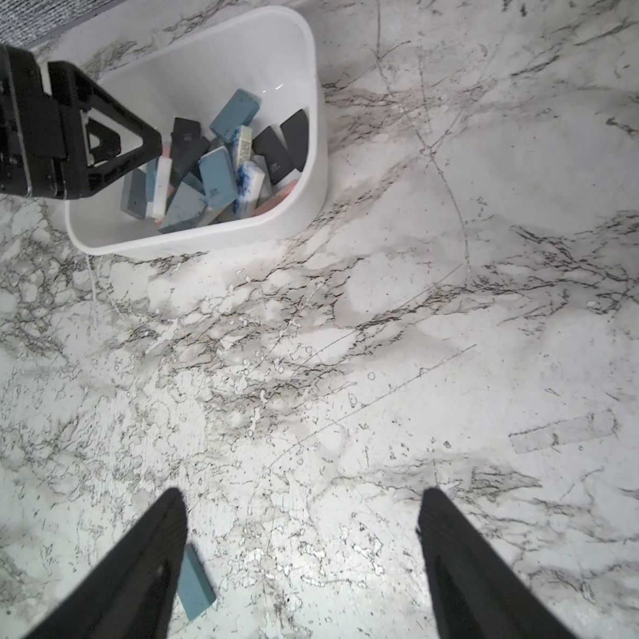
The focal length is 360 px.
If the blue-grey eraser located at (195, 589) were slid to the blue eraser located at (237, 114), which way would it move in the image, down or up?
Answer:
up
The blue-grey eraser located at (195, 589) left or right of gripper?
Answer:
left
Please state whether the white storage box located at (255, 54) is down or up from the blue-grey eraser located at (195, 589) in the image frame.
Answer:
up
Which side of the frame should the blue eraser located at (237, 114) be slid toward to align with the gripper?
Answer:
right
